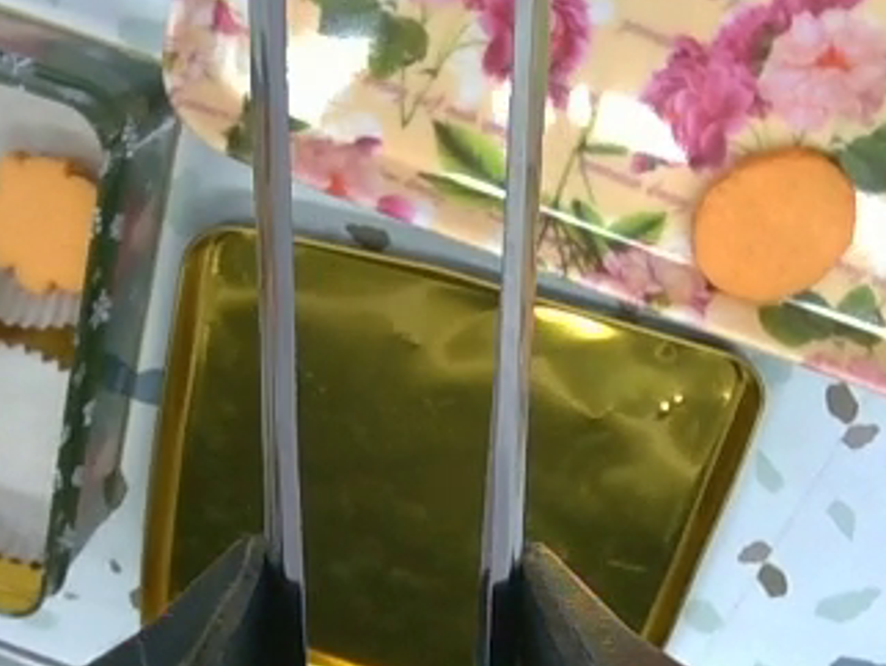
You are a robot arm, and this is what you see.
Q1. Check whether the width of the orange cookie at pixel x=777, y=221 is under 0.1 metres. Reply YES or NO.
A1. YES

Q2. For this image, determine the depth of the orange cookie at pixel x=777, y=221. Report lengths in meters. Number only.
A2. 0.286

